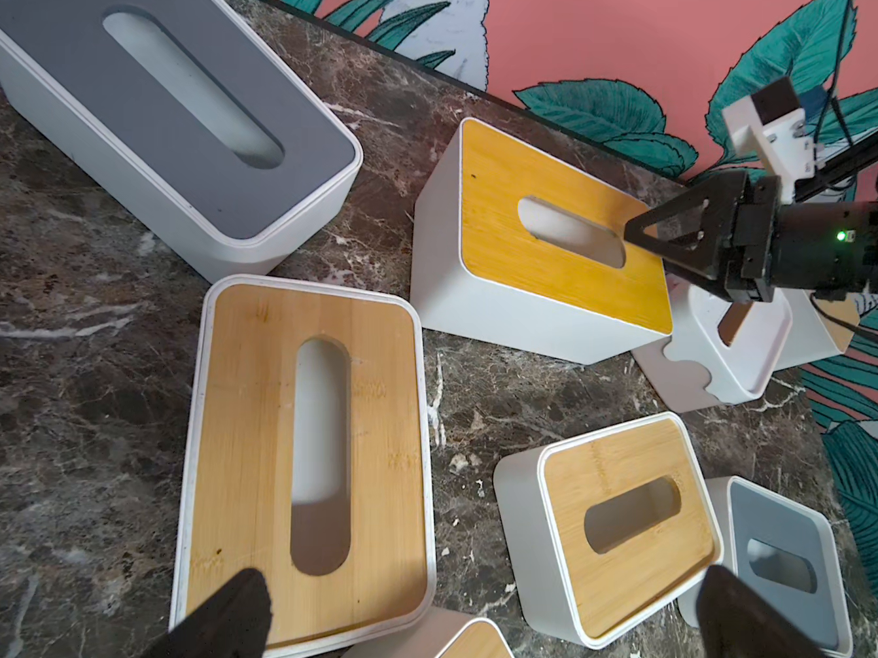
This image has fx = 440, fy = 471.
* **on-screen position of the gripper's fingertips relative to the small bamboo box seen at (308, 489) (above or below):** Below
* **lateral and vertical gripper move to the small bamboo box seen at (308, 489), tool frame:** Left by 0.092 m, down by 0.088 m
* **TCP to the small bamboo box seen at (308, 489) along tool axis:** 0.118 m
